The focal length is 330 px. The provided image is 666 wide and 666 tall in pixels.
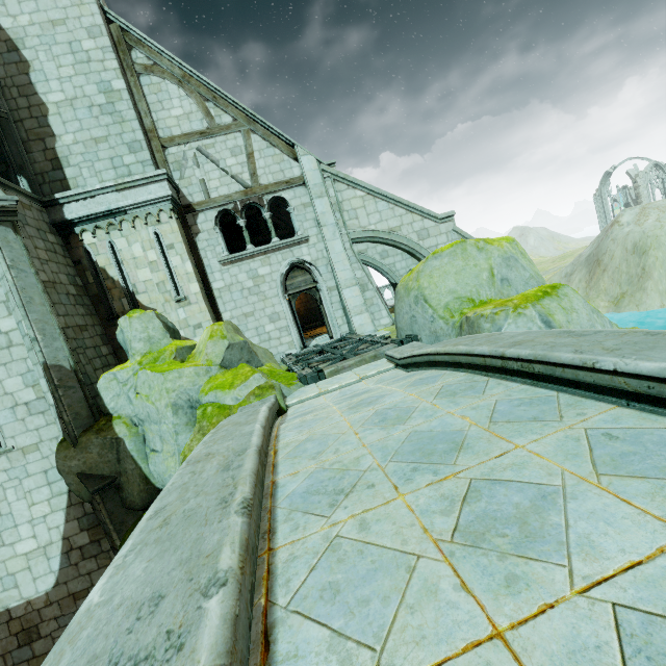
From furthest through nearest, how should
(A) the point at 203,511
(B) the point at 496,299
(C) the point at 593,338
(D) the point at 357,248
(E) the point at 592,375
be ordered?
(D) the point at 357,248
(B) the point at 496,299
(C) the point at 593,338
(E) the point at 592,375
(A) the point at 203,511

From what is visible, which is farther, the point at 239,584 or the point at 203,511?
the point at 203,511

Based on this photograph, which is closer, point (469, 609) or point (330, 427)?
point (469, 609)

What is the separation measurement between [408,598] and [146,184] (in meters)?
12.6

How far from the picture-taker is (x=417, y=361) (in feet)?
17.8

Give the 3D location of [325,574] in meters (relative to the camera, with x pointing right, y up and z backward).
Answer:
(-0.04, -1.18, -1.62)

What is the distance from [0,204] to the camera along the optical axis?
7078 mm

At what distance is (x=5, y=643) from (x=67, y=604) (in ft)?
4.74

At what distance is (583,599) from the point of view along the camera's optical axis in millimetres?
1164

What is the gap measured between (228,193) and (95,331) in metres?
6.45

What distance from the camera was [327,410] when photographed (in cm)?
467

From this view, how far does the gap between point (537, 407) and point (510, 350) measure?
0.70 meters

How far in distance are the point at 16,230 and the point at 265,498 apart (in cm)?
890

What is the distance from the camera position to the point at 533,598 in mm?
1219

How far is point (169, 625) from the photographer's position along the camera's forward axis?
118 centimetres

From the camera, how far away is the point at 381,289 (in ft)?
97.5

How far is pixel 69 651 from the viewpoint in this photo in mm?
1204

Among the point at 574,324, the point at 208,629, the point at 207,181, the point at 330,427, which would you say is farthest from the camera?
the point at 207,181

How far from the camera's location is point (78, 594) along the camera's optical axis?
7.85 m

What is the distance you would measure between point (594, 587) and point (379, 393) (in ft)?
11.3

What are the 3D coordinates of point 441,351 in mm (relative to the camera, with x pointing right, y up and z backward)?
(1464, -245, -4484)

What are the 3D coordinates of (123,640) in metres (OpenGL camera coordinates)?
(-0.74, -1.09, -1.18)
